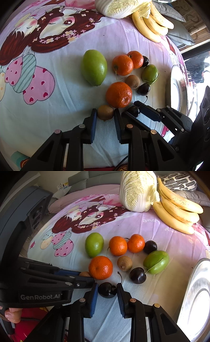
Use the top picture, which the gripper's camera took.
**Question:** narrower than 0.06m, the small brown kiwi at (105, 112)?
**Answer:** Yes

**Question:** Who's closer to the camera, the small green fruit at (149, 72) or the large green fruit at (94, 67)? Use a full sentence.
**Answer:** Comparing how far the small green fruit at (149, 72) and the large green fruit at (94, 67) are from the camera, the nearer is the large green fruit.

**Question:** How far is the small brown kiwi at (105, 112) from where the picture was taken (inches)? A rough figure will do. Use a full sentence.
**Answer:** The small brown kiwi at (105, 112) lies at roughly 4in from the camera.

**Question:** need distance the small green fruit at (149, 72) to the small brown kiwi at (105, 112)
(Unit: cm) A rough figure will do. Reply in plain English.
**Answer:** Straight-line distance, the small green fruit at (149, 72) to the small brown kiwi at (105, 112): 12cm.

